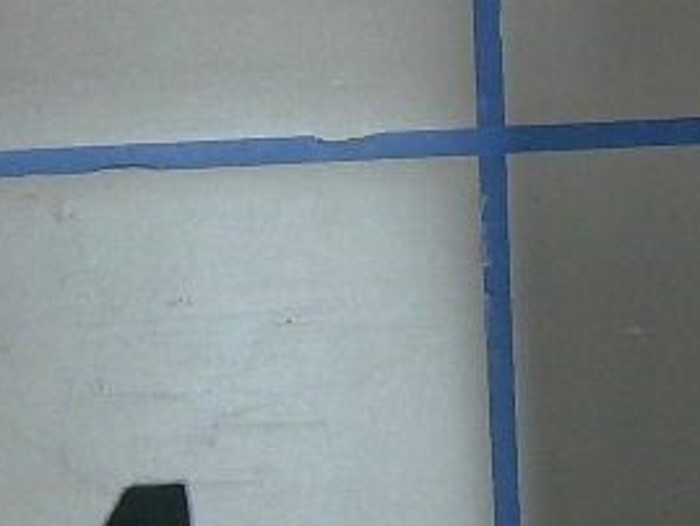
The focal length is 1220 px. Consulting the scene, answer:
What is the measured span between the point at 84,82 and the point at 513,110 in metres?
0.152

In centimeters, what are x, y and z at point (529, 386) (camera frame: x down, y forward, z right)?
(4.6, 44.9, 6.7)

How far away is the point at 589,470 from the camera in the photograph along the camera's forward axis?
454 mm

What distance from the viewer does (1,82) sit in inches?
17.40

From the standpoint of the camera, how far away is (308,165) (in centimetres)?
43.8

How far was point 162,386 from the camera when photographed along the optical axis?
1.521 ft

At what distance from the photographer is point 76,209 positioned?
0.451m

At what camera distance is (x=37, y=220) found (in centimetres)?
45.3

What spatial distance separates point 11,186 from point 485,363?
0.600ft

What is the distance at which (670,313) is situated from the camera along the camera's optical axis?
437mm

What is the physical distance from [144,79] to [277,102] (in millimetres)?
47

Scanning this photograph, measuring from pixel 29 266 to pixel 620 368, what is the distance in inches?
8.63

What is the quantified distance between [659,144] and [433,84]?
0.272ft

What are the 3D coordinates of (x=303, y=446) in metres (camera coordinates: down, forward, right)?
(0.069, 0.464, -0.017)

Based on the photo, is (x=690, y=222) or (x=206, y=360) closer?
(x=690, y=222)

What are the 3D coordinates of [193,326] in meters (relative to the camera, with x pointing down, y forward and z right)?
(0.023, 0.457, -0.057)

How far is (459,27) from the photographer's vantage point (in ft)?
1.378

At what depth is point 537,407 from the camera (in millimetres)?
450

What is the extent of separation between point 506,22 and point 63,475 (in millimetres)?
237

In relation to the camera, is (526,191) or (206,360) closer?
(526,191)
